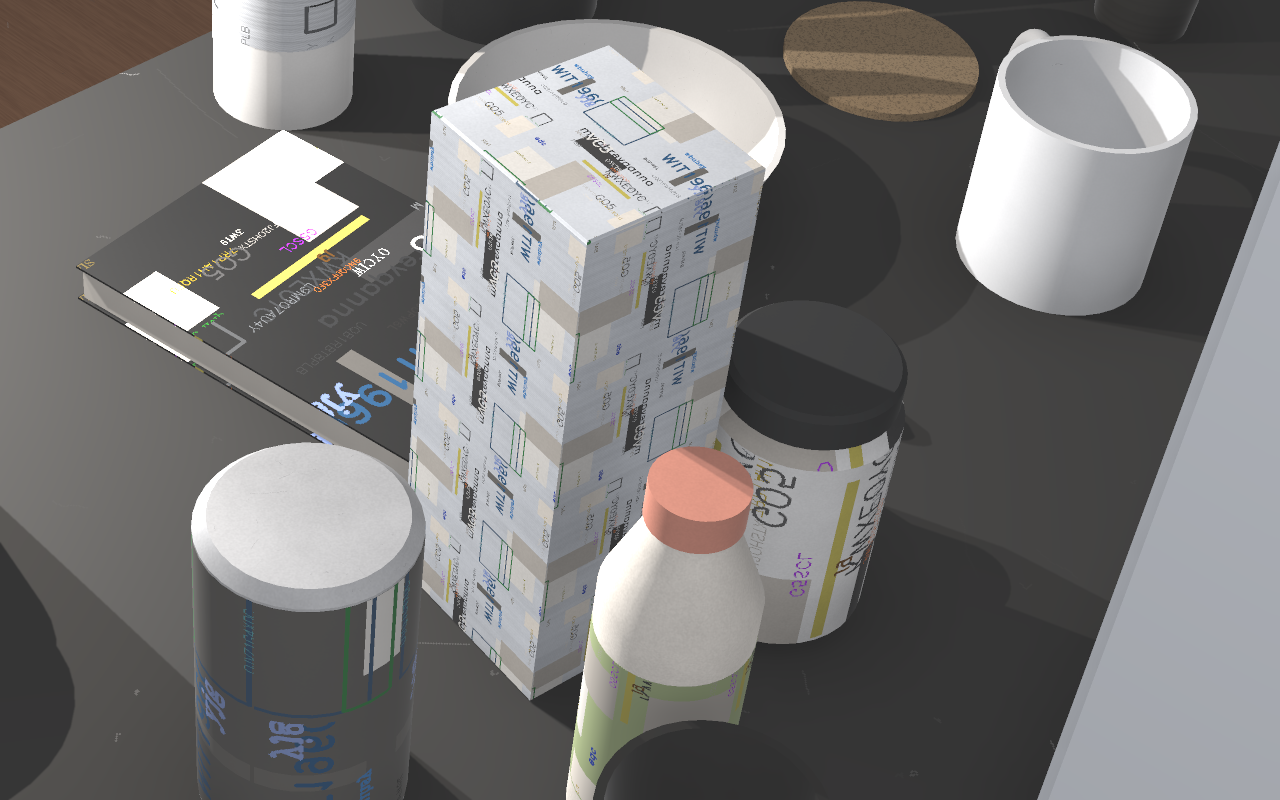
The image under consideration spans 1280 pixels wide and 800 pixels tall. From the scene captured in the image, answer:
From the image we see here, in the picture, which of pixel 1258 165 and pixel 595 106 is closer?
pixel 595 106

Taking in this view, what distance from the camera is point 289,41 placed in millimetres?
960

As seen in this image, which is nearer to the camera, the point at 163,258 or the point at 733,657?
the point at 733,657

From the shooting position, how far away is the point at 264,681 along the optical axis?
2.157 ft

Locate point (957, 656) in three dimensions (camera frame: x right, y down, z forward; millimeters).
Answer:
(111, 90, 810)

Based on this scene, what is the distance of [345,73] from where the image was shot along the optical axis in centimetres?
99.2

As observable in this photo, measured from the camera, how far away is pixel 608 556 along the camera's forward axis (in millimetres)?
682

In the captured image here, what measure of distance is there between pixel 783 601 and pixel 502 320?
0.512 ft

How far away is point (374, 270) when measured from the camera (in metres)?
0.903

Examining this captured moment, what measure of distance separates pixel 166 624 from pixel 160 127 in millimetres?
281

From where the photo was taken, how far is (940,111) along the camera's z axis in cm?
105.1

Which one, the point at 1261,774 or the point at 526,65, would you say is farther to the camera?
the point at 526,65

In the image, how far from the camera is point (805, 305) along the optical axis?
0.771 metres

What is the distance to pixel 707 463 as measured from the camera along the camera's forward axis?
2.159 ft

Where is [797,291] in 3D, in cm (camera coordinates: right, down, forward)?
(6.4, -4.4, 94.9)

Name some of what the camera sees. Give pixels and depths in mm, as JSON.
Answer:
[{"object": "box", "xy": [565, 339], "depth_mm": 669}, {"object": "bottle", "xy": [670, 613], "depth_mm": 659}]

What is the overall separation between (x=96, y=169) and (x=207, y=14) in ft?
4.137

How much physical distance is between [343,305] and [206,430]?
74 mm
